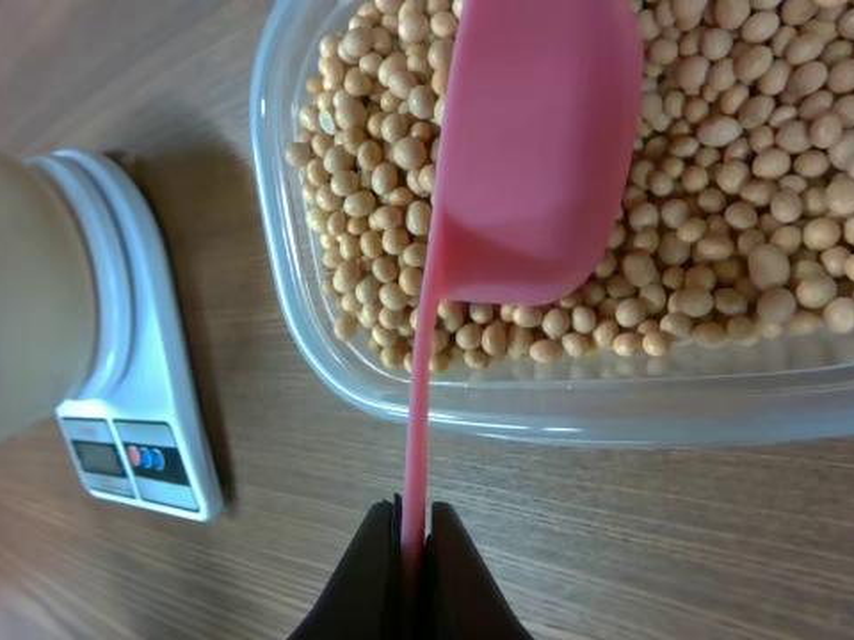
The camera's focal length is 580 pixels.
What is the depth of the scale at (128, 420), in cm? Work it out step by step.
Real span ≈ 21.4 cm
Edge pixels: (69, 151), (151, 509)
Span in pixels = sqrt((151 - 69)^2 + (509 - 151)^2) = 367 px
Distance = focal length * real span / span in pixels = 580 * 21.4 / 367 = 33.8 cm
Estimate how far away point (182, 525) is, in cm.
36.2
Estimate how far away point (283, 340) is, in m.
0.275
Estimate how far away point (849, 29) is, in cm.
11.0
